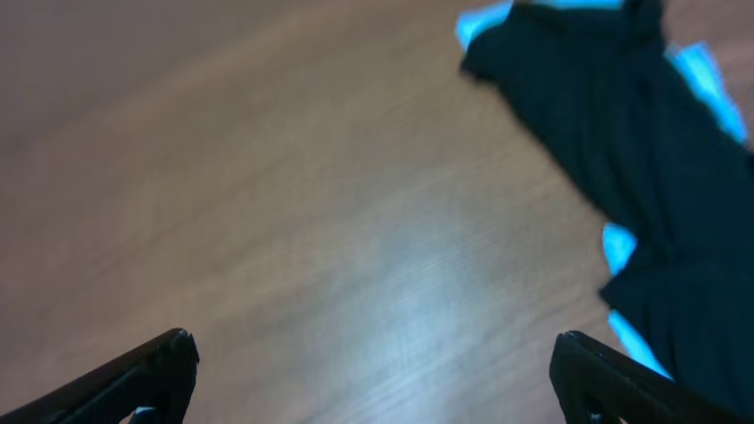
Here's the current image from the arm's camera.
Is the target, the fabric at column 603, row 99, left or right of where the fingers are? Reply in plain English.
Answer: Relative to the end effector, the fabric at column 603, row 99 falls on the right.
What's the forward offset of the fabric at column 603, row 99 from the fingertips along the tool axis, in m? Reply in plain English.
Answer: The fingertips would draw even with the fabric at column 603, row 99 after a forward move of 0.29 m.
